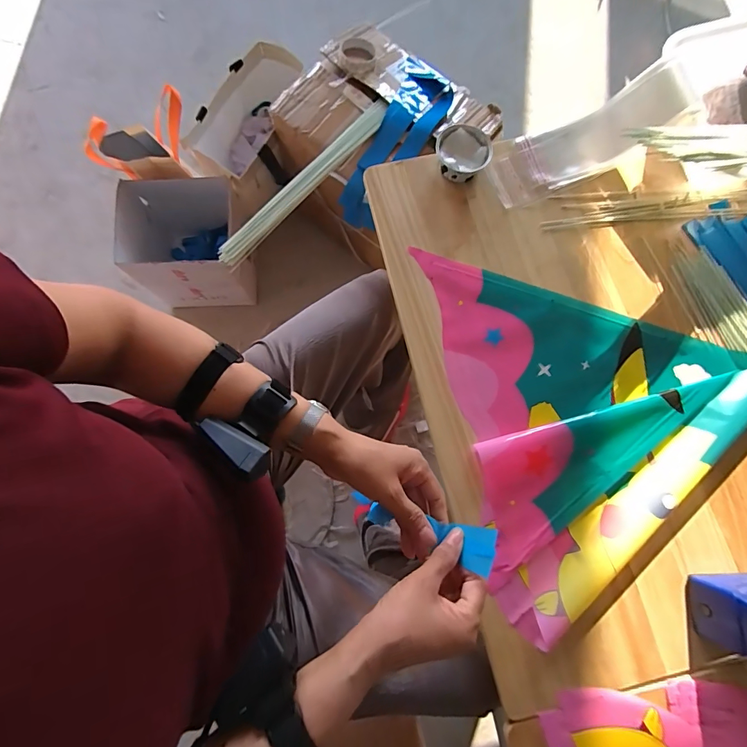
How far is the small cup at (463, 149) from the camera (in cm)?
60.7
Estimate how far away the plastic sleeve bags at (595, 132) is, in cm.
61.1
